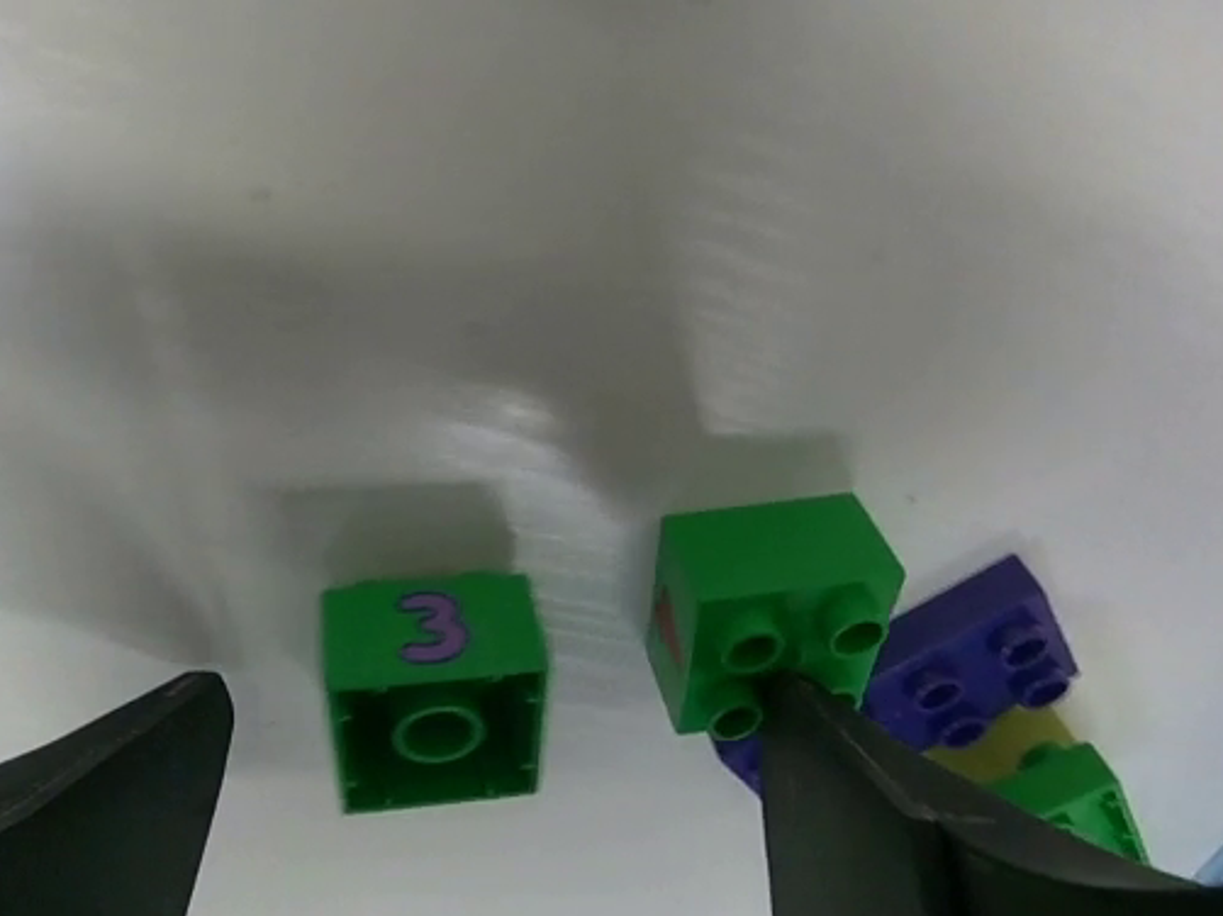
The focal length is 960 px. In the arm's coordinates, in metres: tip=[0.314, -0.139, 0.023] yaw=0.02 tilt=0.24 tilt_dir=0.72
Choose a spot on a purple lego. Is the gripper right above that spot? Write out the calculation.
Purple lego: pixel (978, 651)
Going straight down, the gripper lands at: (460, 700)
Gap right in the picture ≈ 0.092 m
Gap up in the picture ≈ -0.008 m, ignoring height (the point only appears above the landing spot because of the viewpoint)
Picture right, in the arm's axes = (cos(yaw), sin(yaw)) = (cos(0.02), sin(0.02)) = (1.000, 0.020)
Picture up, in the arm's axes = (-sin(yaw), cos(yaw)) = (-0.020, 1.000)
Move = gap right × picture right + gap up × picture up = 0.092 × (1.000, 0.020) + (-0.008) × (-0.020, 1.000) = (0.092, -0.006) m
New position = tip + move = (0.314, -0.139) + (0.092, -0.006) = (0.406, -0.145) m
Length of the move = √(0.092² + (-0.006)²) = 0.092 m
Lined up (within 0.02 m)? 0.092 ≥ 0.02, so no
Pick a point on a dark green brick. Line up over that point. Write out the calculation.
Dark green brick: pixel (432, 658)
Going straight down, the gripper lands at: (460, 700)
Gap right in the picture ≈ -0.005 m
Gap up in the picture ≈ 0.015 m
Picture right, in the arm's axes = (cos(yaw), sin(yaw)) = (cos(0.02), sin(0.02)) = (1.000, 0.020)
Picture up, in the arm's axes = (-sin(yaw), cos(yaw)) = (-0.020, 1.000)
Move = gap right × picture right + gap up × picture up = -0.005 × (1.000, 0.020) + 0.015 × (-0.020, 1.000) = (-0.005, 0.015) m
New position = tip + move = (0.314, -0.139) + (-0.005, 0.015) = (0.309, -0.124) m
Length of the move = √((-0.005)² + 0.015²) = 0.016 m
Lined up already (within 0.02 m)? 0.016 < 0.02, so yes
